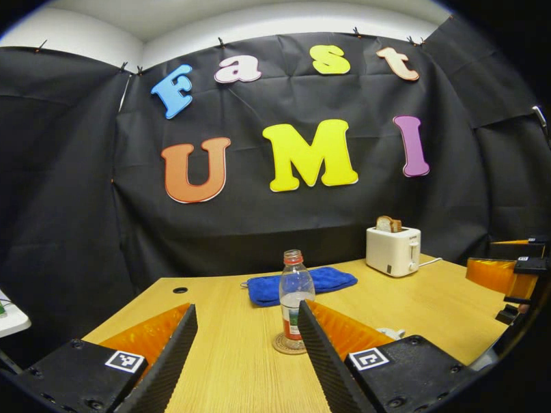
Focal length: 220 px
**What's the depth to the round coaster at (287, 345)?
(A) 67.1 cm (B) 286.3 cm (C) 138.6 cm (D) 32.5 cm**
D

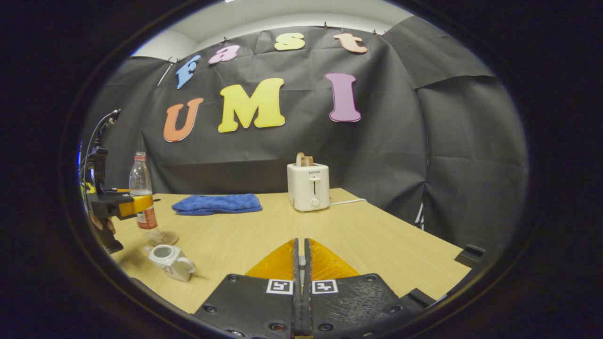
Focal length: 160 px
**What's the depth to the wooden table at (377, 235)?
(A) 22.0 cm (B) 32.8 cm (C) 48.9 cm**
B

